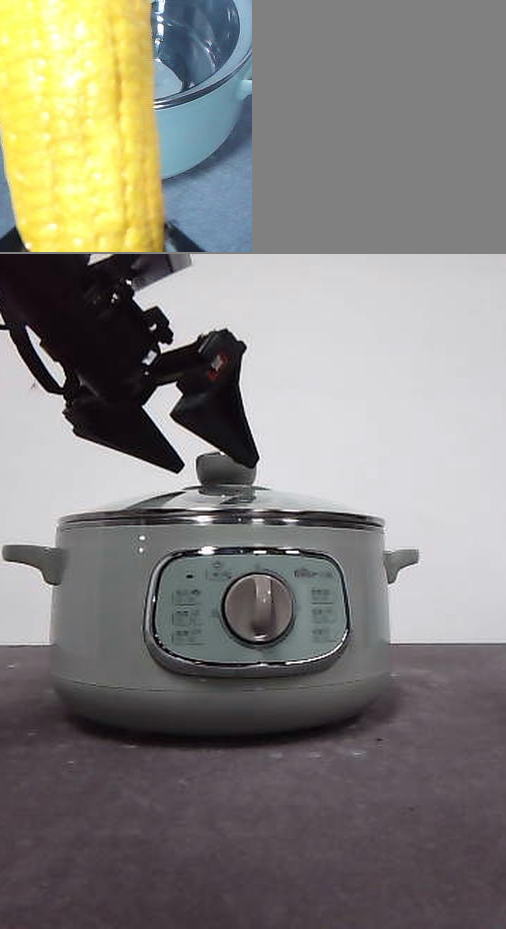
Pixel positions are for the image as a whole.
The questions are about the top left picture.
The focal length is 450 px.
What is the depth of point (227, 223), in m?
0.429
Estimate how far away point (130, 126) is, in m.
0.100
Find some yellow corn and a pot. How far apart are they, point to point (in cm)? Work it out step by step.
Yellow corn: at (78, 134), depth ≈ 9.7 cm
Pot: at (218, 109), depth ≈ 38.0 cm
Difference across the image ≈ 10.7 cm
Depth difference = 38.0 − 9.7 = 28.3 cm
Distance = √(difference across the image² + depth difference²) = √(10.7² + 28.3²) = 30.3 cm
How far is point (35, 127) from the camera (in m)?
0.098
